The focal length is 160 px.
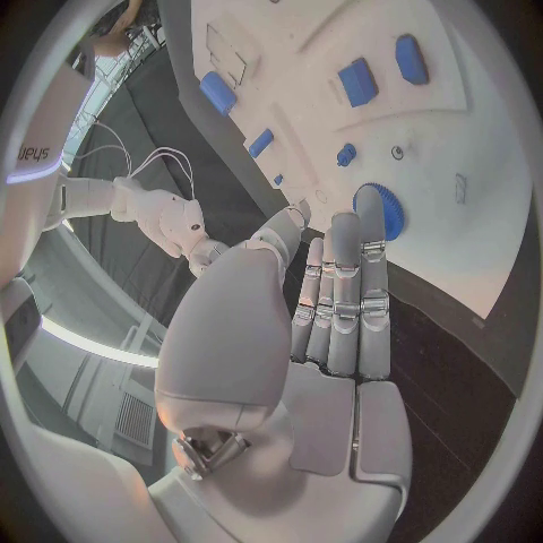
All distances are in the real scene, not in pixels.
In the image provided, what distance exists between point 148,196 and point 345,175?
42.9 cm

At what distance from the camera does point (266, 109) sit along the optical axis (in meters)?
0.169

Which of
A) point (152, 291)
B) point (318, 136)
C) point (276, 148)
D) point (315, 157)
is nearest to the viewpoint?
point (318, 136)

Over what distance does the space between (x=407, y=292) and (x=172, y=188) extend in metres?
1.540

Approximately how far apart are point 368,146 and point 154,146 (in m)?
1.499

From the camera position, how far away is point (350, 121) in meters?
0.098

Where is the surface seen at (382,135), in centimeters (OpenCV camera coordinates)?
(8.5, -8.6, 8.5)

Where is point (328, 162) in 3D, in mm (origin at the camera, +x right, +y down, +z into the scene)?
(64, -103, 158)

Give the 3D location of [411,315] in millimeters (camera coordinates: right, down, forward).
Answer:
(585, 148, 493)

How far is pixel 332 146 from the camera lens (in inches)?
5.40

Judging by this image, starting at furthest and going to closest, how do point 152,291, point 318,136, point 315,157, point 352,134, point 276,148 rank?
point 152,291 → point 276,148 → point 315,157 → point 318,136 → point 352,134

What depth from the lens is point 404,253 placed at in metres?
0.138

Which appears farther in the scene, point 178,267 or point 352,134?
point 178,267

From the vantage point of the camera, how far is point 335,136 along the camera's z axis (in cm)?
12.4

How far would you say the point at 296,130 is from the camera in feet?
0.522

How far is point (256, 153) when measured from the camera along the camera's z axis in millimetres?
194

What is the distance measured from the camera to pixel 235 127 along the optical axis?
32.0cm

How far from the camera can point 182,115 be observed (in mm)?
557

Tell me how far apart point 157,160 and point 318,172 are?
1404mm

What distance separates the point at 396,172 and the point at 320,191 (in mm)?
119

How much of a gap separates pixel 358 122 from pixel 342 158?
0.032m

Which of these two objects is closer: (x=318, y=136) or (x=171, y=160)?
(x=318, y=136)

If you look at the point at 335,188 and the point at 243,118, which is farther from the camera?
the point at 243,118
